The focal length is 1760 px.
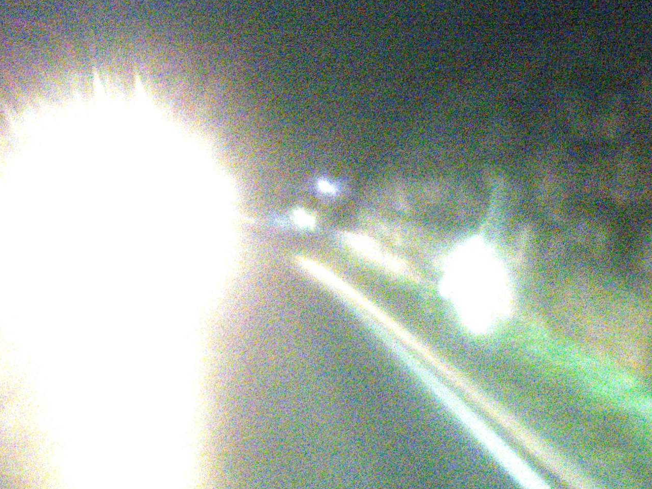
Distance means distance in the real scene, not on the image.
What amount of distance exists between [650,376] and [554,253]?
4.95m

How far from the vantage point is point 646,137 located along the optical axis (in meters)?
14.0

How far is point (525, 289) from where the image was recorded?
18725mm

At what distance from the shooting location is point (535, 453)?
10.7 meters

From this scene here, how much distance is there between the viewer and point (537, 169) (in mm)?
19428

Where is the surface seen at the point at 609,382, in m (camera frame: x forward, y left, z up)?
(12.84, -2.06, -1.00)

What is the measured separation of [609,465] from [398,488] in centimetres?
116

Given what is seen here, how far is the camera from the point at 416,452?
1106 centimetres

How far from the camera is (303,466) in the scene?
1034 centimetres

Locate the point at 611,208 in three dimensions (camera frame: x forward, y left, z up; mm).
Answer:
(14948, -2421, 307)

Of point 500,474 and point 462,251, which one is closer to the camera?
point 500,474

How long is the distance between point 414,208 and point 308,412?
5101 mm

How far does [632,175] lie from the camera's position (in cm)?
1440

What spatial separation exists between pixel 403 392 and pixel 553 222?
3.92 meters

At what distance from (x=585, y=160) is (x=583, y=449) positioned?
256 inches

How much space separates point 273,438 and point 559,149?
22.0 ft

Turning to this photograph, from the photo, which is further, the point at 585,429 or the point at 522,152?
the point at 522,152

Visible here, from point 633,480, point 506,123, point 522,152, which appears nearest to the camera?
point 633,480

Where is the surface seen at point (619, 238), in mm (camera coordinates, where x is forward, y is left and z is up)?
(14144, -2358, 49)

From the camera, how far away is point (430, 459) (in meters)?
10.7

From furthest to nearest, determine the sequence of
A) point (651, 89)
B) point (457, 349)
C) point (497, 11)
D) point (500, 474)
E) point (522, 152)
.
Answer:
1. point (497, 11)
2. point (522, 152)
3. point (457, 349)
4. point (651, 89)
5. point (500, 474)

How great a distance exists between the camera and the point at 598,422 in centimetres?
1114

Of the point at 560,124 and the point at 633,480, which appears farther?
the point at 560,124
